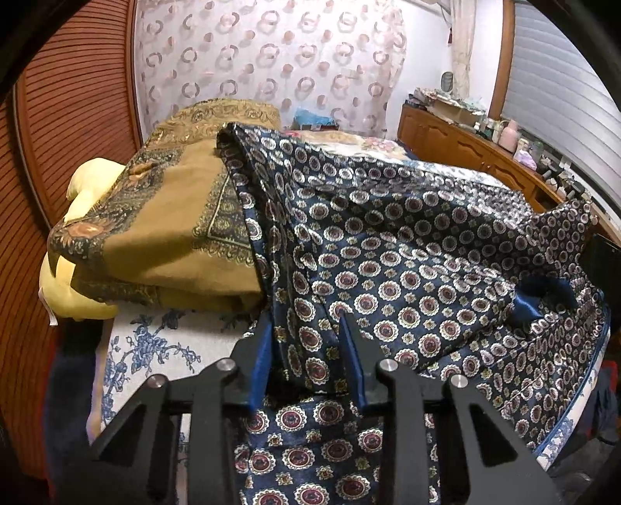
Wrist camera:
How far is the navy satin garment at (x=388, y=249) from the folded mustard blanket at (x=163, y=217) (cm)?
Roughly 16.8 cm in a straight line.

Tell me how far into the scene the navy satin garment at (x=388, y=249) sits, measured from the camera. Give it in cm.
Roughly 18.7 cm from the viewpoint.

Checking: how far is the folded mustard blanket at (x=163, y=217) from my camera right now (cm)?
Roughly 12.9 cm from the viewpoint.

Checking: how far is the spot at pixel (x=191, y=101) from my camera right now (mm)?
The camera is 1458 mm from the spot at pixel (x=191, y=101).

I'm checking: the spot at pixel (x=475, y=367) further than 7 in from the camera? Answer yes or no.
no

